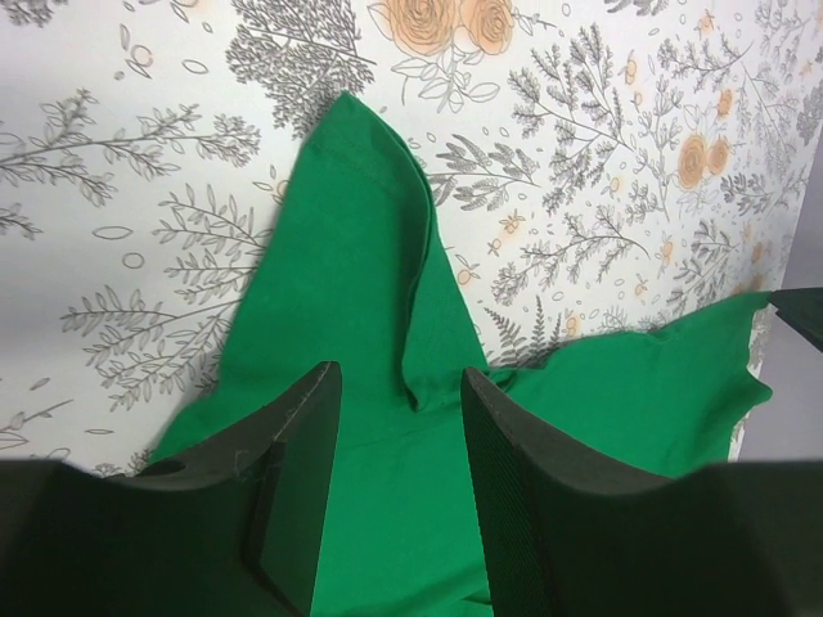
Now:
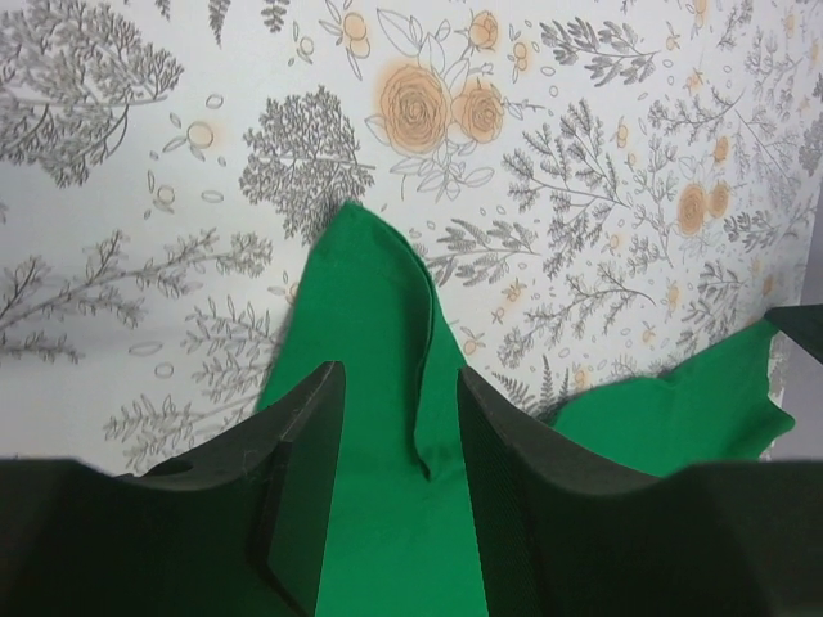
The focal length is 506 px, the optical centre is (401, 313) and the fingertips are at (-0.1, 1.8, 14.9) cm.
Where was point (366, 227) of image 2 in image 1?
[364, 128]
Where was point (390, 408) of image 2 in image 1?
[378, 332]
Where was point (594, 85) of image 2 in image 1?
[607, 10]
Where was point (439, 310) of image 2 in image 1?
[436, 233]
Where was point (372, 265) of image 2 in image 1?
[368, 172]
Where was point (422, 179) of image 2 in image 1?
[425, 84]
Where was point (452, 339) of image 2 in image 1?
[448, 268]
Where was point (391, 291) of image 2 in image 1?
[386, 204]
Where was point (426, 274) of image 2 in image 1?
[427, 191]
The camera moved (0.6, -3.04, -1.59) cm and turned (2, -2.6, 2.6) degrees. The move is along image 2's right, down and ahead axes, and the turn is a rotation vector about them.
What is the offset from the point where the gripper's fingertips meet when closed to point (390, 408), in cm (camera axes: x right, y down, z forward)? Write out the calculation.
Same point in image 1: (378, 332)
Lens distortion: small
Without the rotation = (378, 332) rotated by (-2, 2.6, -2.6) degrees = (402, 350)
Parallax in y = 350 − 408 = -58 px
Pixels from centre = 350 − 313 = 37 px
Depth = (focal length × move down − pixels from centre × move ahead) ÷ parallax = (506 × (-3.04) − 37 × (-1.59)) ÷ (-58) = (-1538.24 − (-58.83)) ÷ (-58) = -1479.41 ÷ (-58) = 25.5 cm
Right of the camera = (x − centre x) × depth ÷ focal length = (390 − 401) × 25.5 ÷ 506 = -0.6 cm
Down from the camera = (y − centre y) × depth ÷ focal length = (408 − 313) × 25.5 ÷ 506 = 4.8 cm
Offset = (right, down, depth) − fingertips = (-0.6, 4.8, 25.5) − (-0.1, 1.8, 14.9) = (-0.5, 3.0, 10.6) cm
Would closing now pinch that exact spot? no
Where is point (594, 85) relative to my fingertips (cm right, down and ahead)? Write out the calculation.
Same point in image 1: (607, 10)
Lens distortion: small
Without the rotation = (607, 10) rotated by (-2, 2.6, -2.6) degrees = (616, 19)
Parallax in y = 19 − 85 = -66 px
Pixels from centre = 19 − 313 = -294 px
Depth = (focal length × move down − pixels from centre × move ahead) ÷ parallax = (506 × (-3.04) − (-294) × (-1.59)) ÷ (-66) = (-1538.24 − 467.46) ÷ (-66) = -2005.7 ÷ (-66) = 30.4 cm
Right of the camera ≈ 11.8 cm
Down from the camera ≈ -13.9 cm
Offset = (right, down, depth) − fingertips = (11.8, -13.9, 30.4) − (-0.1, 1.8, 14.9) = (11.9, -15.7, 15.5) cm
Would closing now pinch that exact spot? no
